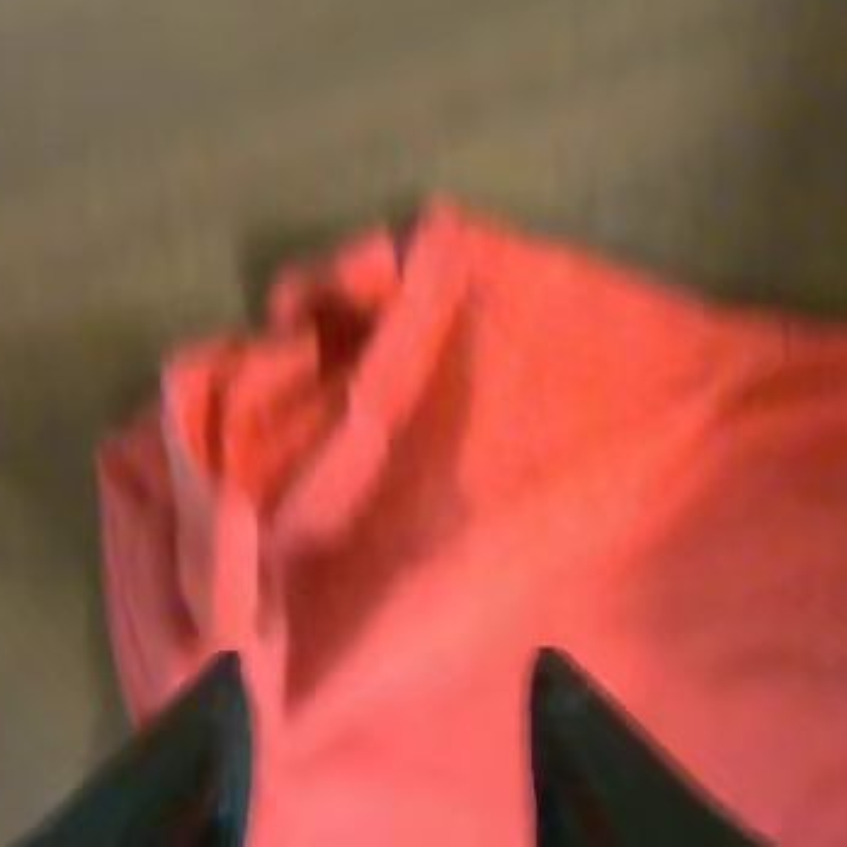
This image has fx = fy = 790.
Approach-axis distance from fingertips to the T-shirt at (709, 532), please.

14.4 cm

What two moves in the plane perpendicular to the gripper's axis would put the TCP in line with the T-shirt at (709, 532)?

right 10.3 cm / down 7.7 cm

